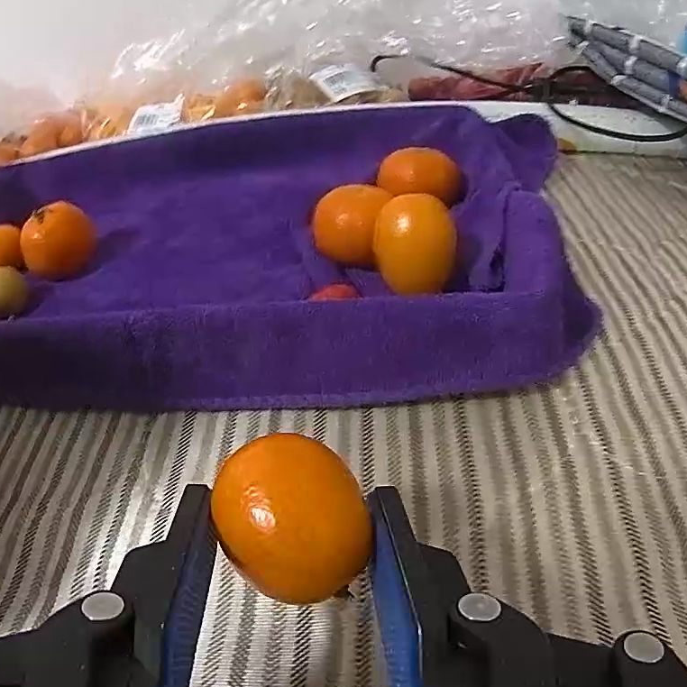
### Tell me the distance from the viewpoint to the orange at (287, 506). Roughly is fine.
Along the camera's viewing axis, the orange at (287, 506) is 0.10 meters out.

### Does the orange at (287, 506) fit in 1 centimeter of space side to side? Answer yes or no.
No.

